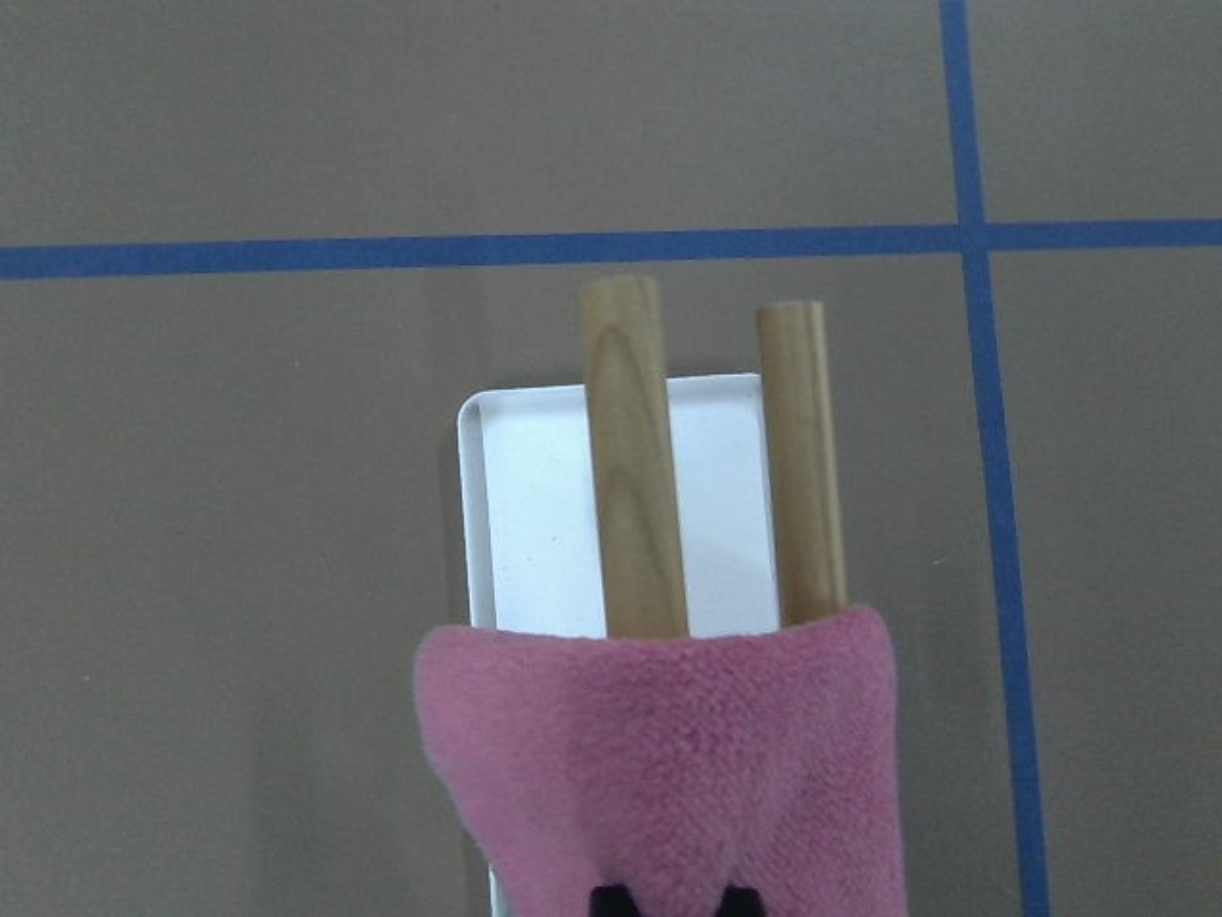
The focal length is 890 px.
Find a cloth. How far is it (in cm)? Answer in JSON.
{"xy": [680, 772], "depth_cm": 13.5}
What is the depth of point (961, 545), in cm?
30.3
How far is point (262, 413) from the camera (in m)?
0.273
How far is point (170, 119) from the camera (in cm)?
27.4
